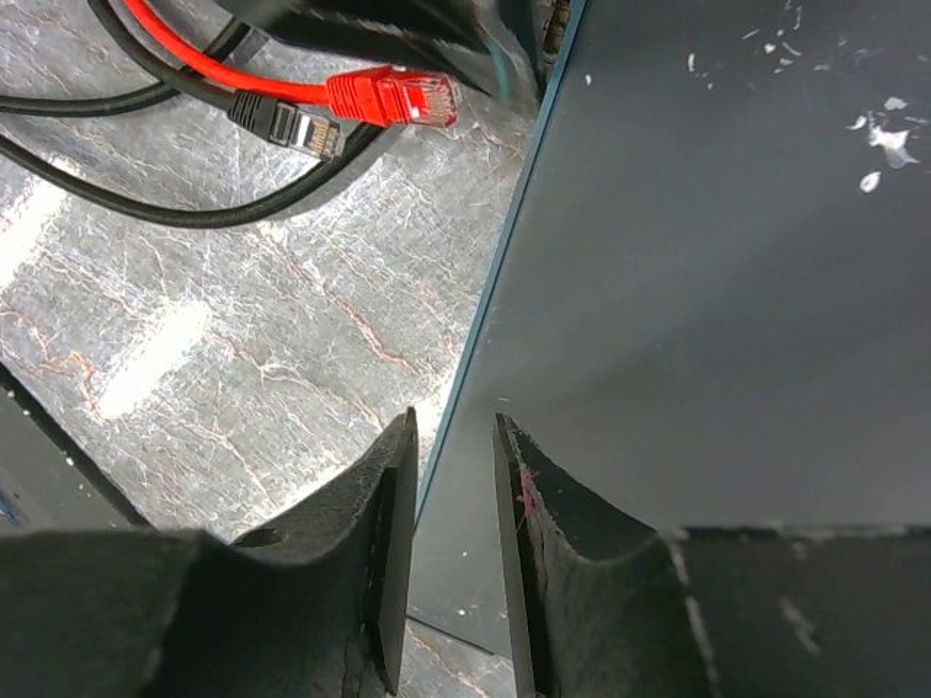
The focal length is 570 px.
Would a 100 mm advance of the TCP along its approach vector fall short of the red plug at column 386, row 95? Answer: no
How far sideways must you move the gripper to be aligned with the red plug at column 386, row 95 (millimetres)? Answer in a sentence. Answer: The side-to-side move that centers the gripper on the red plug at column 386, row 95 is 18 mm to the left.
